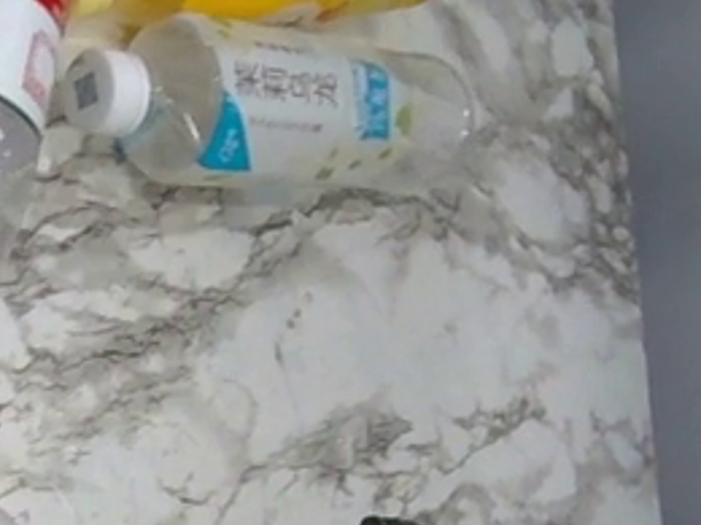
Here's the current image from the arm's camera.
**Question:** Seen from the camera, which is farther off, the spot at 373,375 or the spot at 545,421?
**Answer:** spot at 545,421

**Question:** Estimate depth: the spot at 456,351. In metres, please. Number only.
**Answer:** 0.657

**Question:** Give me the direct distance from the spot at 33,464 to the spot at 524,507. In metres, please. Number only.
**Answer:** 0.363

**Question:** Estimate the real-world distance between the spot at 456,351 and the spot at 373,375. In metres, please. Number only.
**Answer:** 0.081

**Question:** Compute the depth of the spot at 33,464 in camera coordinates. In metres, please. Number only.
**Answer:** 0.405

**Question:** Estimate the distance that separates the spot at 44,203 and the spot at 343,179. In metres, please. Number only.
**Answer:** 0.140

